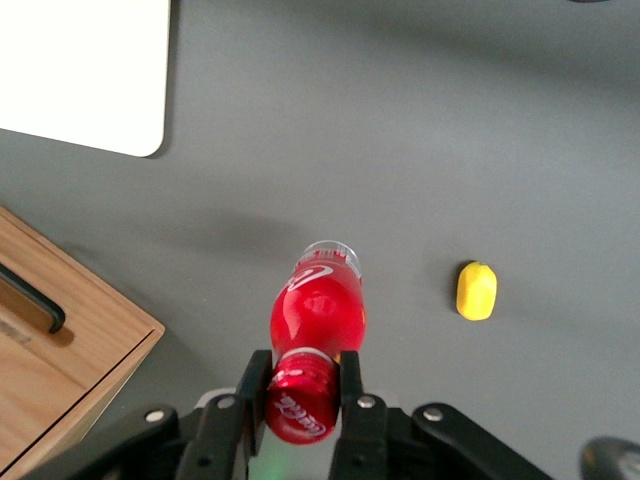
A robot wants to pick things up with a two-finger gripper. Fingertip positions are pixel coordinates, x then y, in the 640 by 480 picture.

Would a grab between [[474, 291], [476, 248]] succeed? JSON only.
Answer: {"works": false, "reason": "finger_hits_object"}

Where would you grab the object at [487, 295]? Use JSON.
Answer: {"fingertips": [[445, 288], [502, 287]]}

